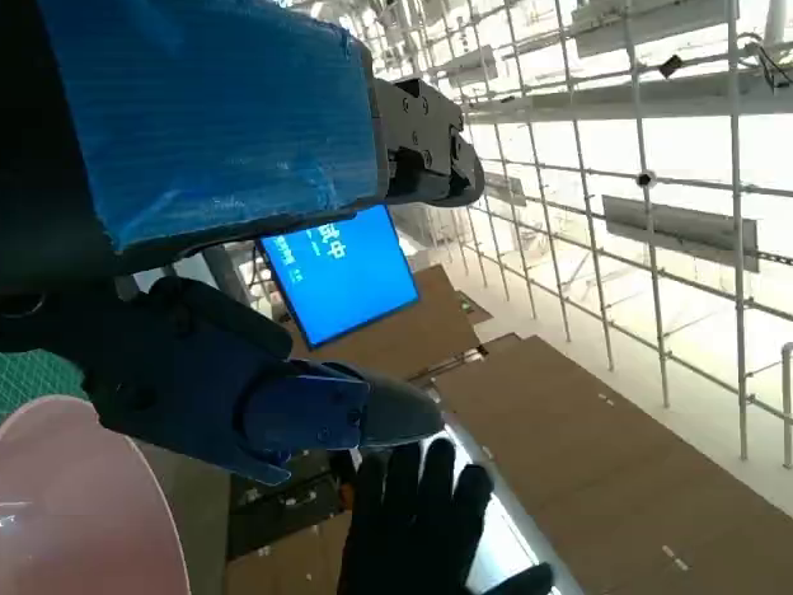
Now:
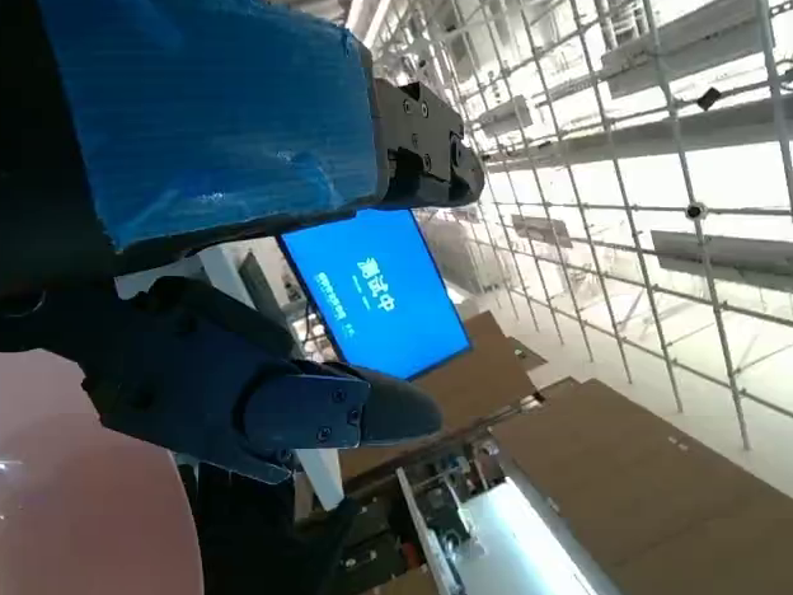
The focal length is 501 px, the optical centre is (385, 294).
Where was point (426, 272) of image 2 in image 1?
[381, 226]
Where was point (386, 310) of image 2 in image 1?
[336, 258]
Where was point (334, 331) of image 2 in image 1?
[283, 277]
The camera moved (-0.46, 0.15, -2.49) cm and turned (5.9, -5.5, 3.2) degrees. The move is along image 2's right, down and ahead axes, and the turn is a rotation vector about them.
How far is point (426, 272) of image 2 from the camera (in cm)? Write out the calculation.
In image 1: (381, 226)
Lens distortion: small
Without the rotation = (381, 226) rotated by (-5.9, 5.5, -3.2) degrees = (427, 277)
Shift in y = 277 - 272 = 5 px, too small to triangulate
Estimated depth ≈ 132.7 cm
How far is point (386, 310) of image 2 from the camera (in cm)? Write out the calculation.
In image 1: (336, 258)
Lens distortion: small
Without the rotation = (336, 258) rotated by (-5.9, 5.5, -3.2) degrees = (384, 311)
Shift in x = 384 - 386 = -2 px, too small to triangulate
Estimated depth ≈ 131.9 cm
